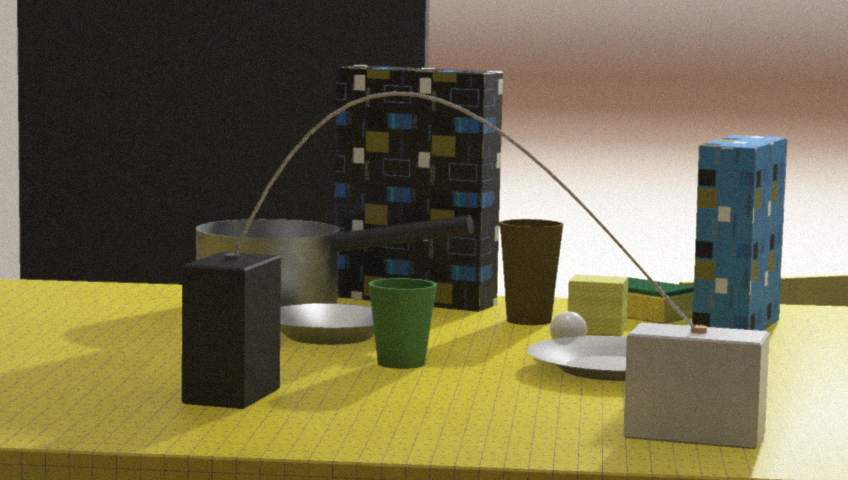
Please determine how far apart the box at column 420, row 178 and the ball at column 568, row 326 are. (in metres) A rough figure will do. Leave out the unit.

0.3

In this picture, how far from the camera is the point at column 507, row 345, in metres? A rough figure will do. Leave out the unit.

2.1

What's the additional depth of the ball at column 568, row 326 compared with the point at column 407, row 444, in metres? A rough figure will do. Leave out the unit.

0.4

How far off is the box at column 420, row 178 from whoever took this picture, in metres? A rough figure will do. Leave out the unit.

2.3

